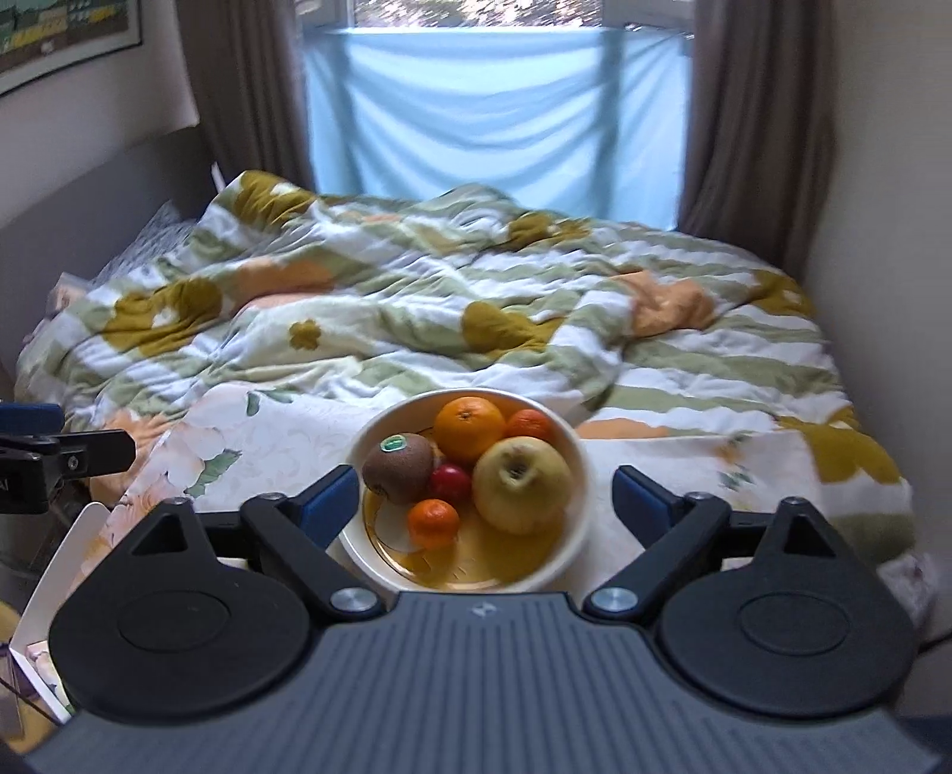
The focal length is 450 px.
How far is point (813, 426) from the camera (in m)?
0.520
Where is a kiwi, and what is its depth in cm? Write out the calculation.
Position in the image: (398, 468)
Edge pixels: (367, 456), (429, 476)
Size in the image = √((429 − 367)² + (476 − 456)²) = 65 px
True size ≈ 4.9 cm
Depth = focal length × true size ÷ size in the image = 450 × 4.9 ÷ 65 = 33.9 cm
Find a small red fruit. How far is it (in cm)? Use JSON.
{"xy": [451, 482], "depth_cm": 32.0}
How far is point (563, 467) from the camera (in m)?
0.298
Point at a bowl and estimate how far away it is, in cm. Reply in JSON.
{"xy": [415, 415], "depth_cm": 38.3}
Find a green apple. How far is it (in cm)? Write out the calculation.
Position in the image: (520, 479)
Edge pixels: (472, 485), (571, 485)
Size in the image = 571 − 472 = 99 px
True size ≈ 6.8 cm
Depth = focal length × true size ÷ size in the image = 450 × 6.8 ÷ 99 = 30.9 cm
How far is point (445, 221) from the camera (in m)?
1.112
